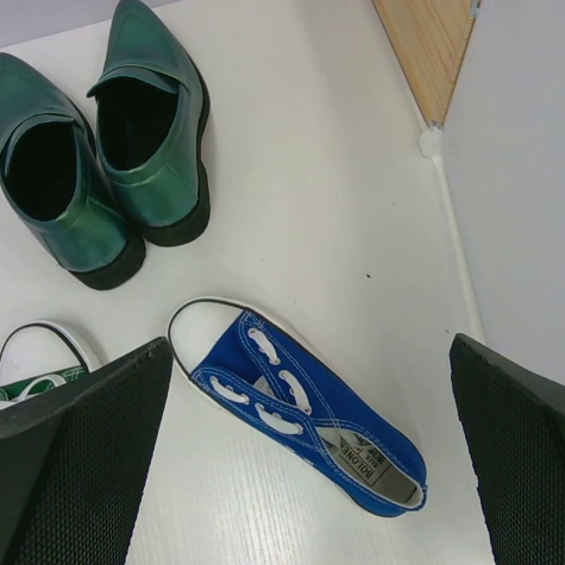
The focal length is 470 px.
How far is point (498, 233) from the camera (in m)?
0.365
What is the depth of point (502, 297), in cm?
37.5
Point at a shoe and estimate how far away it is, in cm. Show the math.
Position in the image: (249, 362)
Edge pixels: (176, 311), (426, 489)
Size in the image = √((426 - 176)² + (489 - 311)²) = 307 px
True size ≈ 24.1 cm
Distance = focal length × true size / size in the image = 470 × 24.1 / 307 = 36.9 cm
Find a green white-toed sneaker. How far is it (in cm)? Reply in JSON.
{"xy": [45, 356], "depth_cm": 39.2}
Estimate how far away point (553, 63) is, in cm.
25.6
